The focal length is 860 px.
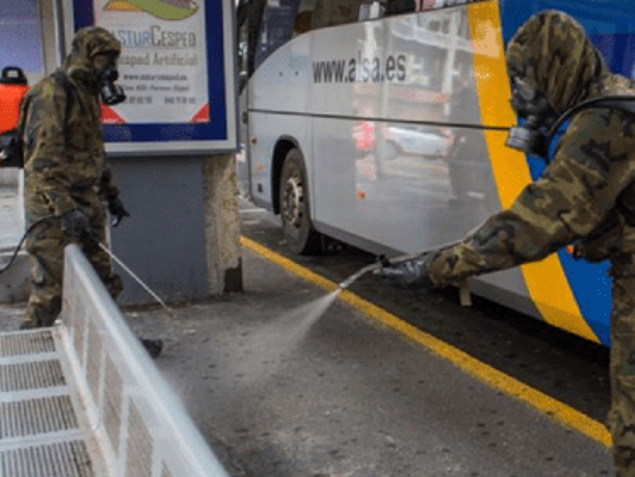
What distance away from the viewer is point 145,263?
6.55 m

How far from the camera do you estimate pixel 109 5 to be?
20.2 ft

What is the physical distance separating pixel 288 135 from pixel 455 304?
264 centimetres

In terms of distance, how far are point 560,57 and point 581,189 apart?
48 centimetres

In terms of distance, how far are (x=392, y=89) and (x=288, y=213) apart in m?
2.76

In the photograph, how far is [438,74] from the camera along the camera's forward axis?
564 centimetres

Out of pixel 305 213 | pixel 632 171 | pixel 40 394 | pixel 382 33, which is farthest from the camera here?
pixel 305 213

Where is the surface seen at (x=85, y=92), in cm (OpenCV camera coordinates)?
(-133, -84, 507)

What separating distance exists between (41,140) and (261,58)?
448 cm

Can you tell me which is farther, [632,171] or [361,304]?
[361,304]

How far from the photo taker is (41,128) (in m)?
4.87

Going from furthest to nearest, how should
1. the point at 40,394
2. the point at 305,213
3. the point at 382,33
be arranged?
1. the point at 305,213
2. the point at 382,33
3. the point at 40,394

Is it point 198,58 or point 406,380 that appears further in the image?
point 198,58

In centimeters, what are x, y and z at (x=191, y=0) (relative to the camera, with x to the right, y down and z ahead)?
(-92, -175, 642)

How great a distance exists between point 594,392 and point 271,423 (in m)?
1.81

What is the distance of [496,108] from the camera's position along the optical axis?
16.6 ft

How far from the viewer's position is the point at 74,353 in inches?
157

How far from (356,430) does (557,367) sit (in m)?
1.55

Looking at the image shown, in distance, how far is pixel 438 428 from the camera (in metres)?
4.27

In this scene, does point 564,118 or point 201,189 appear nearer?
point 564,118

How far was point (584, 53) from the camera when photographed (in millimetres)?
2757

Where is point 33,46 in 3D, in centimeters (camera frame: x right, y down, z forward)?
(-452, -305, 1409)

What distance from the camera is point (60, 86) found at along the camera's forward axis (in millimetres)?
4901
